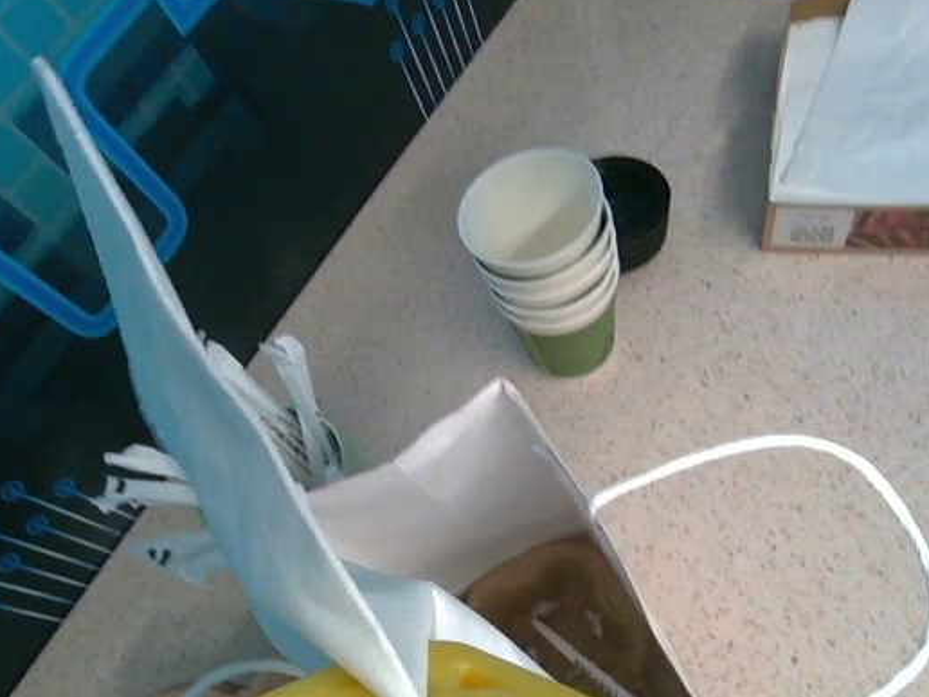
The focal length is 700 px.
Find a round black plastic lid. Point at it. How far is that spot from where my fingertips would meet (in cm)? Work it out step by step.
Where the fingertips would meet: pixel (425, 679), depth ~ 9.3 cm
Round black plastic lid: pixel (632, 209), depth ~ 56.1 cm
Forward = object depth - fingertip depth = 56.1 - 9.3 = 46.8 cm
Right of the fingertips ~ 17.3 cm
Down from the fingertips ~ -20.5 cm
Distance = sqrt(forward**2 + right**2 + down**2) = sqrt(46.8**2 + 17.3**2 + (-20.5)**2) = 53.9 cm
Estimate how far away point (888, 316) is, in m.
0.49
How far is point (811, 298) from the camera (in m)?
0.52
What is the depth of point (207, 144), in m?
0.56
